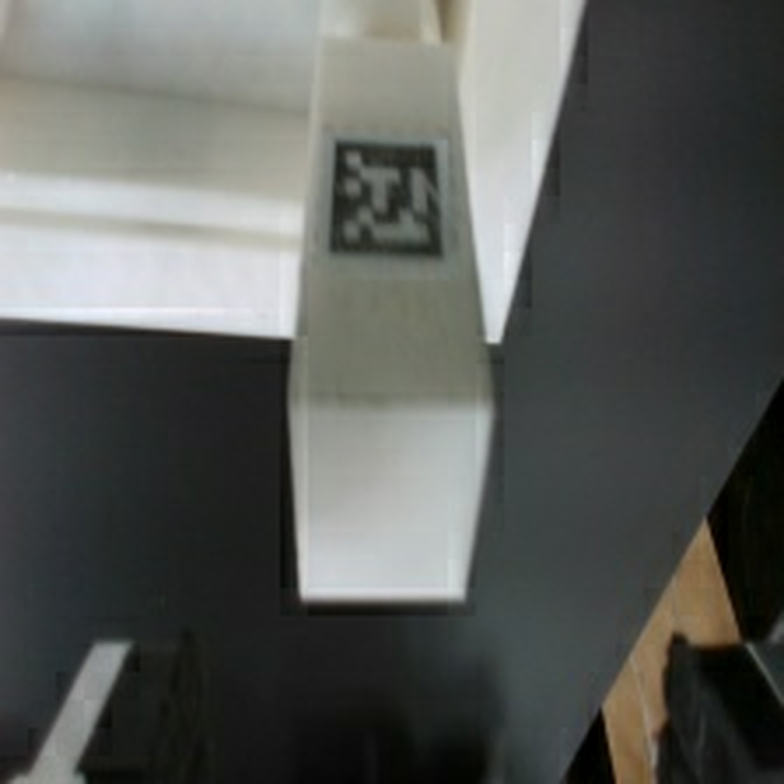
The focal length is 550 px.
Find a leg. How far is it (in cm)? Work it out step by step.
Location: (386, 386)
Edge pixels: (299, 322), (481, 322)
Apparent span = 481 - 299 = 182 px
True span: about 3.0 cm
Distance = focal length * true span / apparent span = 550 * 3.0 / 182 = 9.1 cm
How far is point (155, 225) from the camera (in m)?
0.155
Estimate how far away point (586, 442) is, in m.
0.255
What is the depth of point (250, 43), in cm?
16.0
